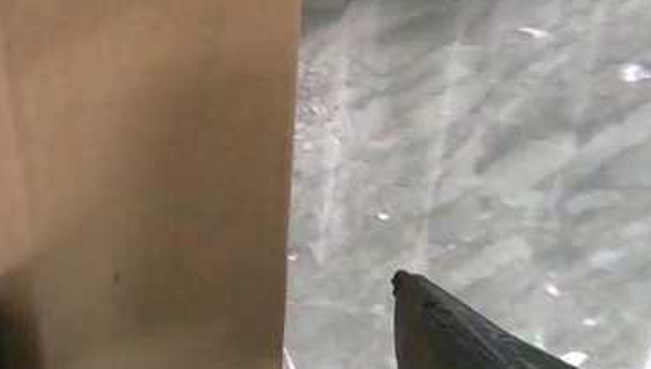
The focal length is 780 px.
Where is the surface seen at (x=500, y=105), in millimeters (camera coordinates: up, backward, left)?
(21, -213, -46)

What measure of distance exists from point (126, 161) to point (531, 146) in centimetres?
13.6

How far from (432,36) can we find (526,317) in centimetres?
9.6

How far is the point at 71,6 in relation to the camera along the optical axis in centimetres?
10.2

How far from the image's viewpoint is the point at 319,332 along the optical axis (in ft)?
0.800

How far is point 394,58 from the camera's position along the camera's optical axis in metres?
0.205

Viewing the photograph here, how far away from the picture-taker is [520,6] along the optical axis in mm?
201

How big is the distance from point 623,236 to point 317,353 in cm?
9.7

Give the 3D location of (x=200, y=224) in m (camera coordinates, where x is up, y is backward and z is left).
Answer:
(-0.006, -0.118, 0.019)

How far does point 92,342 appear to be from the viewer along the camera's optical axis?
0.411ft

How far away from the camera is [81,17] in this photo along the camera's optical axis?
0.336 ft

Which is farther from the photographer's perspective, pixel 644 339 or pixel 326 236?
pixel 644 339

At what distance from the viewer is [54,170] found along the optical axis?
11.1 cm

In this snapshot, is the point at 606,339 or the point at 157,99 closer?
the point at 157,99

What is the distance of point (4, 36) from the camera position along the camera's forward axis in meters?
0.102

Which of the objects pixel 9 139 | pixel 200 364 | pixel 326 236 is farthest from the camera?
pixel 326 236

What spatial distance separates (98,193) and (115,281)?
1.6cm

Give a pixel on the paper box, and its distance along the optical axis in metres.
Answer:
[128,171], 0.113 metres
